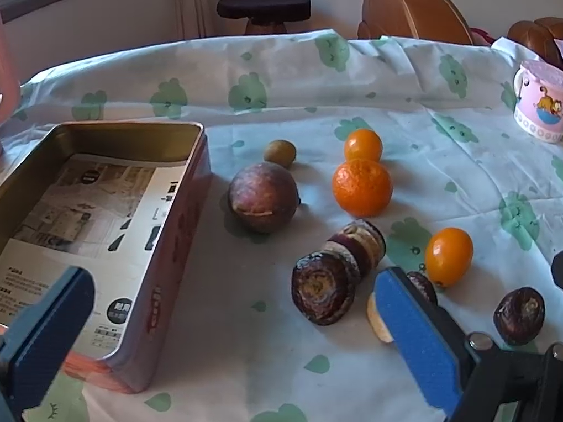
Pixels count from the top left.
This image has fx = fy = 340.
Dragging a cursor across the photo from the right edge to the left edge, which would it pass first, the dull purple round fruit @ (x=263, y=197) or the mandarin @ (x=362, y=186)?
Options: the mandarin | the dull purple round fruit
the mandarin

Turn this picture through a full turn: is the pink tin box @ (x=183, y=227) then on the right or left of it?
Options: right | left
left

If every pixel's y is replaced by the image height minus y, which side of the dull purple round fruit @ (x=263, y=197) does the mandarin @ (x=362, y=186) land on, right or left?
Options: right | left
right

